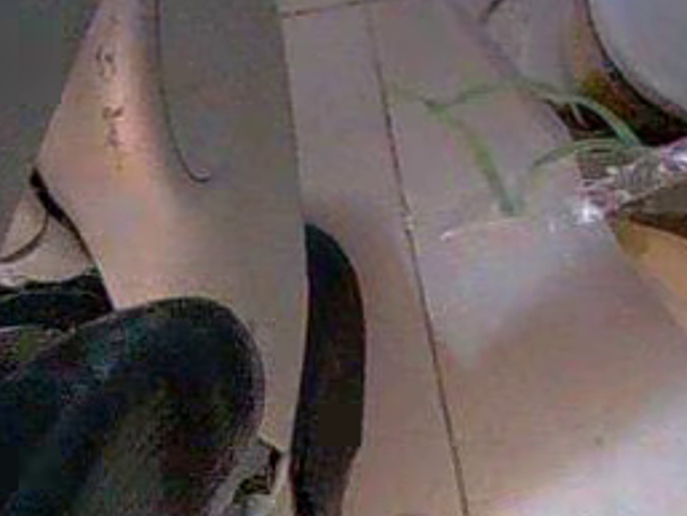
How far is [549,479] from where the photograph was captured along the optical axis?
531 mm

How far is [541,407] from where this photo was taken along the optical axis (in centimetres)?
53.3

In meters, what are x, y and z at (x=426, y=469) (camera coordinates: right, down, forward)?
(0.042, 0.104, 0.539)

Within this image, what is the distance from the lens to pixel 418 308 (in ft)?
1.80

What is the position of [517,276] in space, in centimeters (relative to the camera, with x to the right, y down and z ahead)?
(8.8, 1.0, 54.0)

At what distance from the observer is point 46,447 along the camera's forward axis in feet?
0.25

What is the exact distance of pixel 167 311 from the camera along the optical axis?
9.9 centimetres

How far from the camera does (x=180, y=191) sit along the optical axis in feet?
0.65

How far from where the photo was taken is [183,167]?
196 millimetres

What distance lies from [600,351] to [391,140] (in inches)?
5.93

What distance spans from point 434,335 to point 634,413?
107 mm

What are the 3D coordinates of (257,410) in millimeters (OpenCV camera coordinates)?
(-8, 15, 112)

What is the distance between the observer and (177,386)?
91 mm

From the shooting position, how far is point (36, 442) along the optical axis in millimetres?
76
